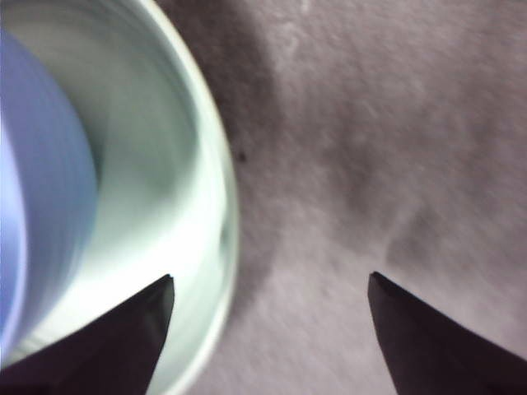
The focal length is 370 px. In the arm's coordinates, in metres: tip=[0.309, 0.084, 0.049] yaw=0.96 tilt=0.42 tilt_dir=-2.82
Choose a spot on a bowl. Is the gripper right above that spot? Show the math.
Bowl: at (33, 182)
Where the gripper would land: (292, 265)
Offset right in the picture ≈ -0.057 m
Offset up in the picture ≈ 0.036 m
Picture right, in the arm's axes = (cos(yaw), sin(yaw)) = (cos(0.96), sin(0.96)) = (0.574, 0.819)
Picture up, in the arm's axes = (-sin(yaw), cos(yaw)) = (-0.819, 0.574)
Move = offset right × picture right + offset up × picture up = -0.057 × (0.574, 0.819) + 0.036 × (-0.819, 0.574) = (-0.062, -0.026) m
New position = tip + move = (0.309, 0.084) + (-0.062, -0.026) = (0.247, 0.058) m
Length of the move = √((-0.062)² + (-0.026)²) = 0.067 m
Lined up (within 0.02 m)? 0.067 ≥ 0.02, so no
